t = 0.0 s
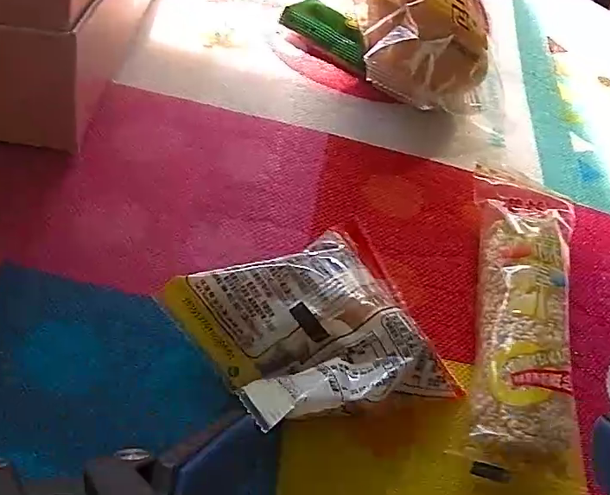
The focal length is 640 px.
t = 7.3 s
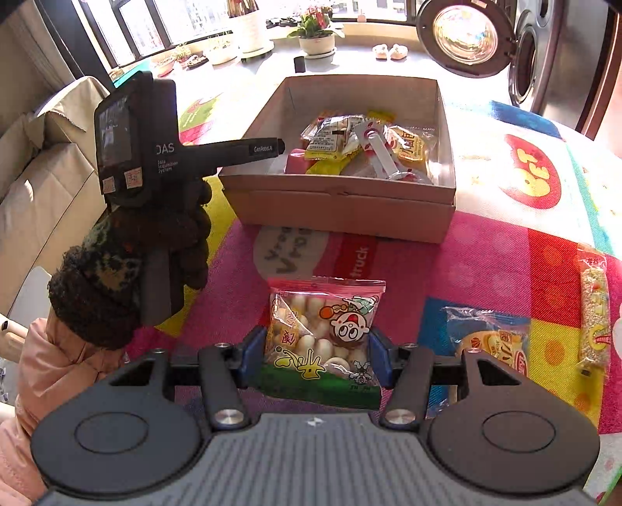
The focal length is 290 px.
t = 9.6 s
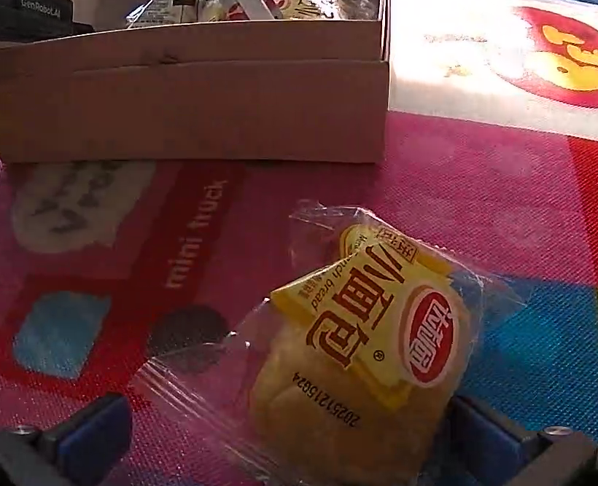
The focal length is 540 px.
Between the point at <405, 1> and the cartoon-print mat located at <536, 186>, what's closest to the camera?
the cartoon-print mat located at <536, 186>
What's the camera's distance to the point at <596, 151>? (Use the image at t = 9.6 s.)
roughly 9.7 inches
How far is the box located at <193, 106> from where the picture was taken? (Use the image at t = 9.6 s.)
roughly 9.0 inches
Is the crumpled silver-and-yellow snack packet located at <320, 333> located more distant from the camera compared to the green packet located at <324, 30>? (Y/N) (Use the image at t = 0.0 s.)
N
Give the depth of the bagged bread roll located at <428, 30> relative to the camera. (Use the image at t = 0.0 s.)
roughly 10.1 inches
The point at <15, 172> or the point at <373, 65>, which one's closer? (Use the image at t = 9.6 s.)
the point at <373, 65>
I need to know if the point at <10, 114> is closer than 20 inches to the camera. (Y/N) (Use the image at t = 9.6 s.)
Y
